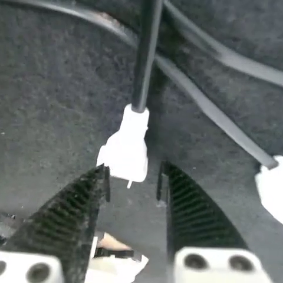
**Question:** In terms of distance from the camera, does the spot at pixel (200, 88) exceed the spot at pixel (107, 132)? Write 1 for yes and 0 for no.
**Answer:** 0

**Question:** i need the depth for the spot at pixel (223, 18)
(in m)
**Answer:** 0.084

**Question:** In this image, is the spot at pixel (134, 16) over 0.18 metres away from the camera? Write 1 for yes and 0 for no.
**Answer:** 0

**Question:** Range to the spot at pixel (256, 47)? (in m)
**Answer:** 0.090

**Question:** Compare the depth of the spot at pixel (274, 258) and the spot at pixel (250, 150); which is closer to the camera?
**Answer:** spot at pixel (250, 150)

**Question:** What's the length of the vector from the spot at pixel (200, 88) to the spot at pixel (274, 258)? (in m)
**Answer:** 0.164

